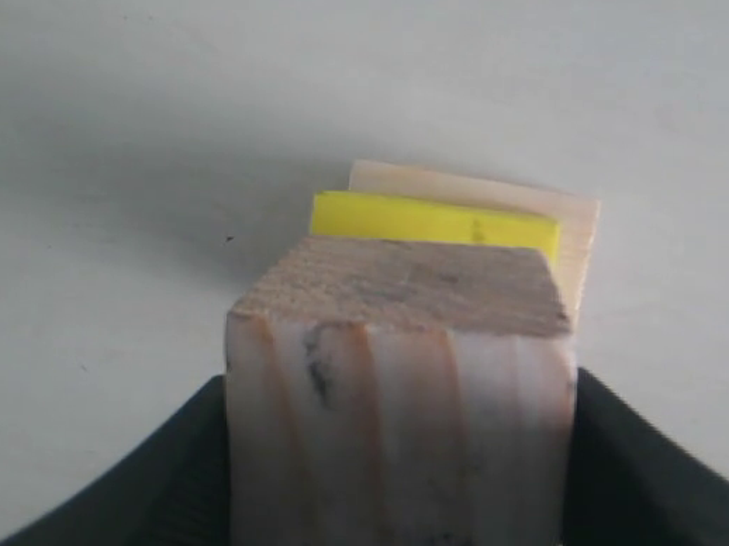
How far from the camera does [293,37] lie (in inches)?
12.35

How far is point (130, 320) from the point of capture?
0.350 metres

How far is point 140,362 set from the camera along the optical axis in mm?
351

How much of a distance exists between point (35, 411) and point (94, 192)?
118 millimetres

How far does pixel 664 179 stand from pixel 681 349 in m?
0.070

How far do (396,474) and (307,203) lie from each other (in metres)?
0.237

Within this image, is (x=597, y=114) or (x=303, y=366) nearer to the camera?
(x=303, y=366)

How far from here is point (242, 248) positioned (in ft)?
1.086

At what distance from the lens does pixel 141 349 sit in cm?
35.0

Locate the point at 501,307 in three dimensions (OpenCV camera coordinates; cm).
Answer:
(2.0, 0.5, 9.9)

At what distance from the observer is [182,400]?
0.348 m

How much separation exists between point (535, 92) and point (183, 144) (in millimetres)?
166

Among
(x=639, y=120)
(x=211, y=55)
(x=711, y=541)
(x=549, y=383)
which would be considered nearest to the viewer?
(x=711, y=541)

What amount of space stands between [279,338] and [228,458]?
2.1 centimetres

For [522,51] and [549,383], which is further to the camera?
[522,51]

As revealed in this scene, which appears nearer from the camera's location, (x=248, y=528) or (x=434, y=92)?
(x=248, y=528)

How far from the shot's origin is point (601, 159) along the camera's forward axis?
0.936 ft

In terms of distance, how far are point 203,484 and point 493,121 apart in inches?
9.28

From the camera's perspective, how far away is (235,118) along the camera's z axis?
325 millimetres

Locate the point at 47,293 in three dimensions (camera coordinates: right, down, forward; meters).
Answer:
(-0.160, 0.010, 0.361)

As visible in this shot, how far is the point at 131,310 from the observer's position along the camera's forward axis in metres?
0.349

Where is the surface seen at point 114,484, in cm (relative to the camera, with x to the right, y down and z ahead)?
(-2.8, 2.4, 8.2)

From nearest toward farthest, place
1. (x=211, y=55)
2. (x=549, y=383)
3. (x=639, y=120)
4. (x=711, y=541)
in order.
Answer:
(x=711, y=541), (x=549, y=383), (x=639, y=120), (x=211, y=55)
